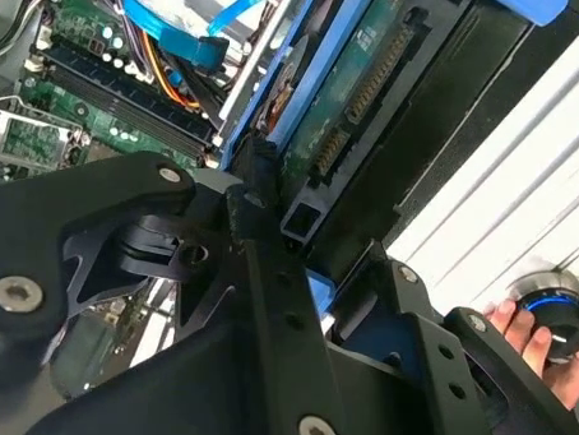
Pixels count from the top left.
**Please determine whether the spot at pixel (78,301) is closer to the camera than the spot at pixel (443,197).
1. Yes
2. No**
1

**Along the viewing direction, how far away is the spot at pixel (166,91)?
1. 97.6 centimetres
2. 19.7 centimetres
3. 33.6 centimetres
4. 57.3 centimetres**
3

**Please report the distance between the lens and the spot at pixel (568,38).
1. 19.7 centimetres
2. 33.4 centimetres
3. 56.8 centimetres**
1

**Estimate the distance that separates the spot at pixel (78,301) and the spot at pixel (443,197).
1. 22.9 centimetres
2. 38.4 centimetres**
2

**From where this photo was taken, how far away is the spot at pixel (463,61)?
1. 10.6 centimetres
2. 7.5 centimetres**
1

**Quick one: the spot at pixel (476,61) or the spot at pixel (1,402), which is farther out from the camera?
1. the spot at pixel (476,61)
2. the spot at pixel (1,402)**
1

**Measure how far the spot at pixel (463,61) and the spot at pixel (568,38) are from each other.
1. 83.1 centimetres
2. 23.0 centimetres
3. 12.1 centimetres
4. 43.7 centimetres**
3

